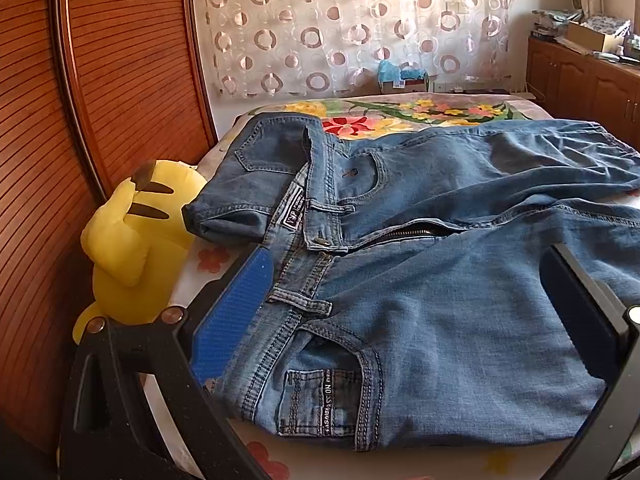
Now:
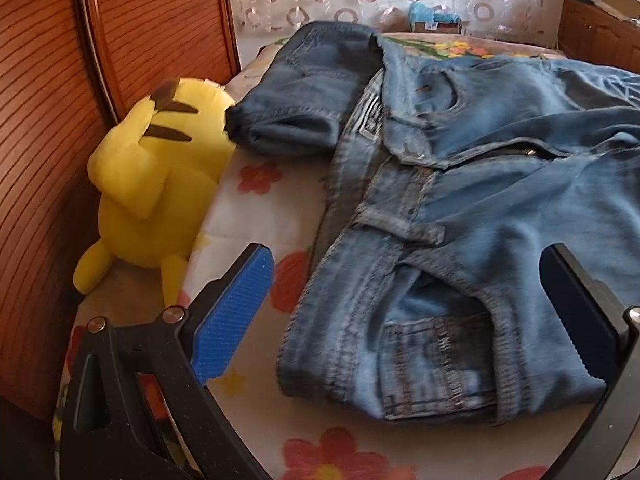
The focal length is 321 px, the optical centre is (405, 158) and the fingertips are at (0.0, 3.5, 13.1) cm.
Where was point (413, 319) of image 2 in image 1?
[309, 370]
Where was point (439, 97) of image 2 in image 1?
[361, 181]
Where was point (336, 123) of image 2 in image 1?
[264, 217]
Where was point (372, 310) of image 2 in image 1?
[276, 361]
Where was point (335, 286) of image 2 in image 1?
[250, 343]
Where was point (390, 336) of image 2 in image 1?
[290, 380]
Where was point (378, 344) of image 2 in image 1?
[282, 385]
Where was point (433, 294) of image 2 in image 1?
[327, 351]
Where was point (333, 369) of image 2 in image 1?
[243, 397]
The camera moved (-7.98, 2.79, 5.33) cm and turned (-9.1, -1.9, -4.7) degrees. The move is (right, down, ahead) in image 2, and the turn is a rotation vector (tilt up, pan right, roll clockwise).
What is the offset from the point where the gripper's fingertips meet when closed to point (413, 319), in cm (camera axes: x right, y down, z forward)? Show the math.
Same point in image 1: (309, 370)
Lens distortion: too large to triangulate
Depth ≈ 16.1 cm
Right of the camera ≈ 0.5 cm
Down from the camera ≈ 8.9 cm
Offset = (right, down, depth) - fingertips = (0.5, 8.9, 16.1) - (0.0, 3.5, 13.1) = (0.5, 5.4, 3.0) cm
If I closed now, would that point be between the fingertips? no
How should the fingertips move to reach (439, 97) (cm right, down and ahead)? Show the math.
Same point in image 1: (361, 181)
Lens distortion: small
With the camera's turn undone = (361, 181) rotated by (9.1, 1.9, 4.7) degrees = (372, 127)
Shift in x = 372 - 439 = -67 px
Pixels from centre = 372 - 405 = -33 px
Depth = (focal length * move right - pixels from centre * move ahead) / shift = (321 * (-7.98) - (-33) * 5.33) / (-67) = (-2561.58 - (-175.89)) / (-67) = -2385.69 / (-67) = 35.6 cm
Right of the camera = (x - centre x) * depth / focal length = (439 - 405) * 35.6 / 321 = 3.8 cm
Down from the camera = (y - centre y) * depth / focal length = (97 - 158) * 35.6 / 321 = -6.8 cm
Offset = (right, down, depth) - fingertips = (3.8, -6.8, 35.6) - (0.0, 3.5, 13.1) = (3.8, -10.3, 22.5) cm
If I closed now, would that point be between the fingertips? no
